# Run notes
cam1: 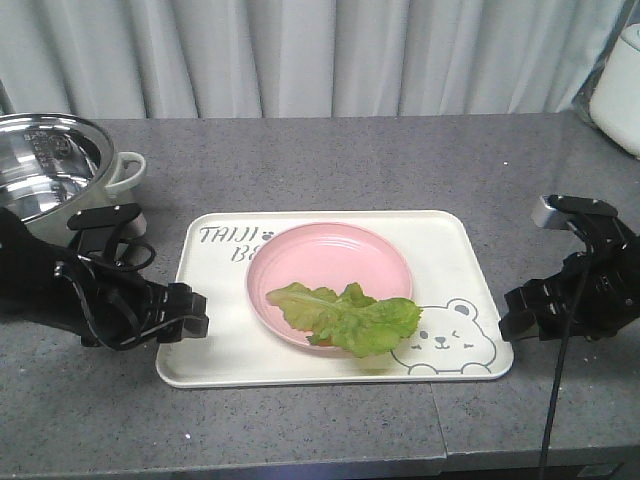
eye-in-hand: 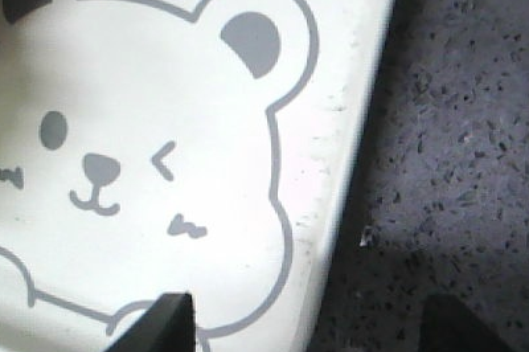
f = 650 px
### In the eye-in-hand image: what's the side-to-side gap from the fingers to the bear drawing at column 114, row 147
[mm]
left 51

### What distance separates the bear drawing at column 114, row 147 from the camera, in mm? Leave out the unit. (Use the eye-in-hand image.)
175

